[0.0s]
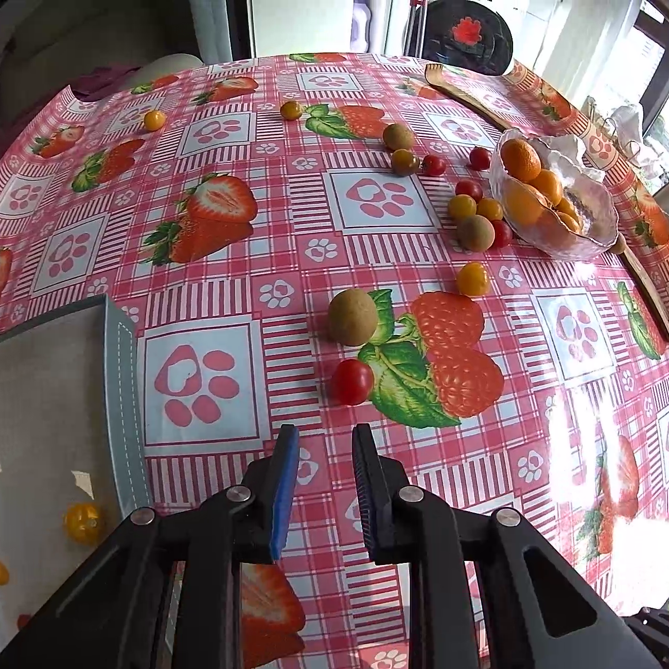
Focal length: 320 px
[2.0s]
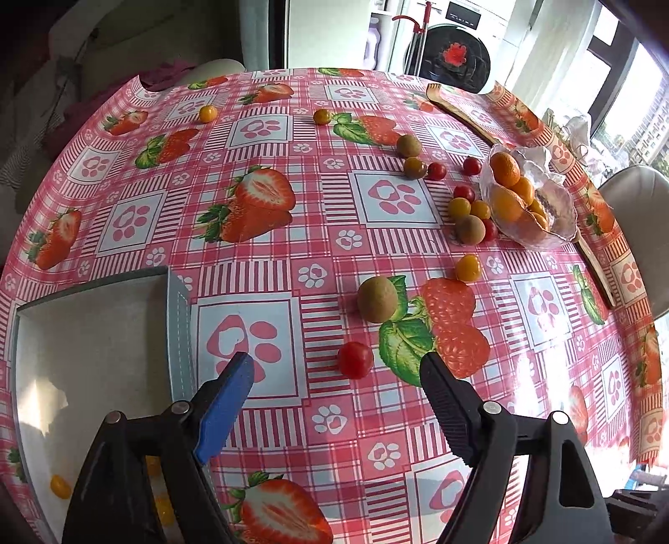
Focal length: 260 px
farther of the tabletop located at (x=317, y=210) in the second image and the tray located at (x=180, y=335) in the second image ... tabletop
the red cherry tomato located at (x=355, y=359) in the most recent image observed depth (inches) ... 5.4
